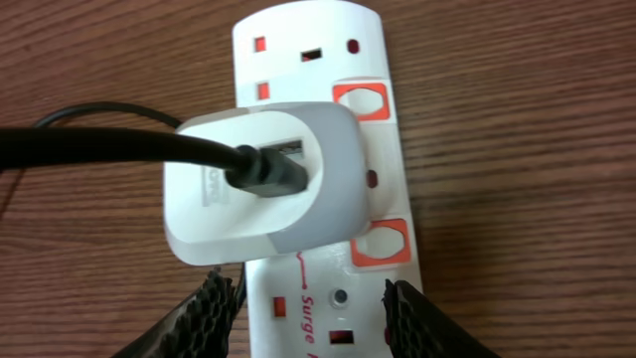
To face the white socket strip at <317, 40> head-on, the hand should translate 1 mm to the right and 67 mm up.
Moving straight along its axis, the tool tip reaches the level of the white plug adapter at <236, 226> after 6 mm.
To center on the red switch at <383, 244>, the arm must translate right.
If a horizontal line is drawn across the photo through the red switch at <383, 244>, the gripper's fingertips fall below it.
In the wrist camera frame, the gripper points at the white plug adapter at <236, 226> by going up.
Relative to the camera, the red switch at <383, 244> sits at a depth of 116 mm.
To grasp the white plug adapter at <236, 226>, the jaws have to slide left.
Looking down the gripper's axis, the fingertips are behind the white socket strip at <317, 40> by 73 mm.
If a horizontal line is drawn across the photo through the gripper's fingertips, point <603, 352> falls below it.
